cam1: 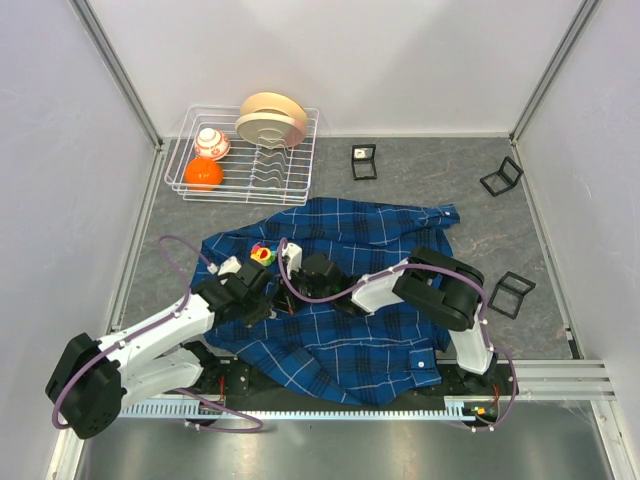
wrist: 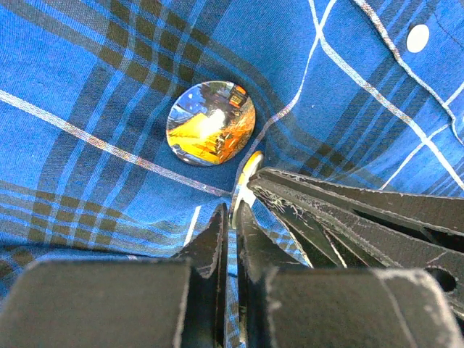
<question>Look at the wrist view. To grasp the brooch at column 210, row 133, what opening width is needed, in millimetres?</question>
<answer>42mm</answer>
